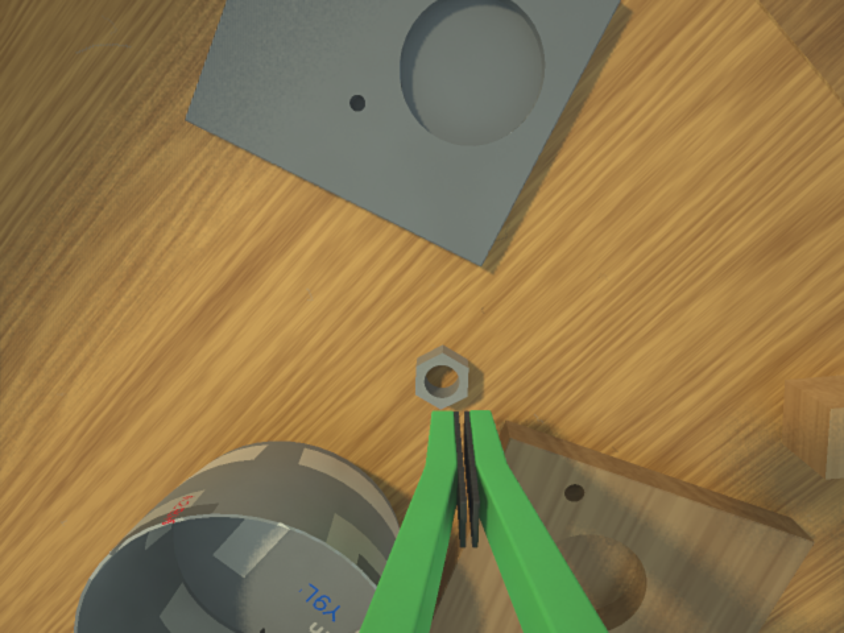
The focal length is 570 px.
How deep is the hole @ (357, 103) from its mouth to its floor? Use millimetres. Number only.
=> 6
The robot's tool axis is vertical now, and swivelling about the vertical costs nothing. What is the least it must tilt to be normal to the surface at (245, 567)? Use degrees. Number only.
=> 0
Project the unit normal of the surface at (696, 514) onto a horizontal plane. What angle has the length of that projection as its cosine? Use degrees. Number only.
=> 90
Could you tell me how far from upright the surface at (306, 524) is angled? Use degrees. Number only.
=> 0
